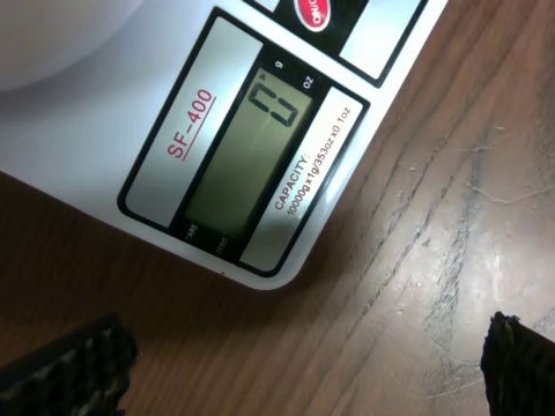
Need depth of point (424, 287) from the camera. A rough figure will do. Reply in plain English.
The distance from the camera to point (424, 287) comes out to 15 centimetres.

hey which is further back, point (49, 93) or point (370, 390)
Reply in plain English.
Ranking point (49, 93) and point (370, 390) by depth, the farther comes out as point (370, 390).

Between point (58, 344) and point (547, 194), which is further from where the shot was taken? Reply in plain English.
Seen from the camera, of point (547, 194) and point (58, 344) the further one is point (547, 194).

What is the Euclidean distance between point (547, 194) and point (49, 93)? A rough figure will do. Reply in plain English.
Between point (547, 194) and point (49, 93), the distance is 18 centimetres.

is point (533, 86) closer than 9 centimetres to the camera
No

What is the true 3D distance from point (370, 390) to point (533, 86)? A rough figure will do. Reply in plain English.
A string stretched from point (370, 390) to point (533, 86) would measure 14 centimetres.

